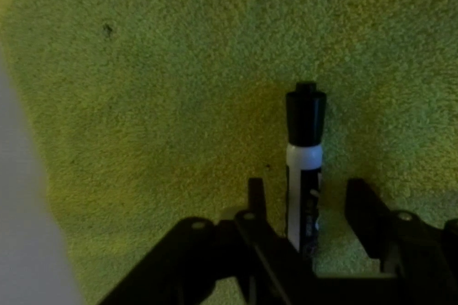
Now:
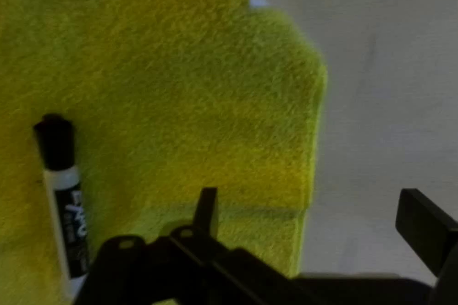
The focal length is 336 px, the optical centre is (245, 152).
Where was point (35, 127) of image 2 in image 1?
[285, 97]
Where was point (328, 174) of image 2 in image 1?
out of view
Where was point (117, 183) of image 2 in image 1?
[362, 167]
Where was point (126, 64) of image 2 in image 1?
[405, 10]
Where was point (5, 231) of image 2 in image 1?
hidden
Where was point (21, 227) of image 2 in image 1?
hidden
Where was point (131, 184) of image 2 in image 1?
[380, 168]
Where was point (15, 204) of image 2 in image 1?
[236, 193]
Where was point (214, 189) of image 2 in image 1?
on the gripper
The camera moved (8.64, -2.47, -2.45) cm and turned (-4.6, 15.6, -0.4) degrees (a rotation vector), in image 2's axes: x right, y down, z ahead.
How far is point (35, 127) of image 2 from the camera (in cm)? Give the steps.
Same point in image 1: (285, 97)
Lens distortion: small
With the camera's turn undone = (285, 97) rotated by (4.6, -15.6, 0.4) degrees = (193, 68)
Disparity in x = 193 - 35 = 158 px
Pixels from centre = 193 - 245 = -52 px
Depth = (focal length · move right - pixels from centre · move ahead) / disparity = (336 · 8.64 - (-52) · (-2.45)) / 158 = (2903.04 - 127.4) / 158 = 2775.64 / 158 = 17.6 cm
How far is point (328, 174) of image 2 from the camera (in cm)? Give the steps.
Same point in image 1: out of view, so can't triangulate
Depth by eye ≈ 19.9 cm
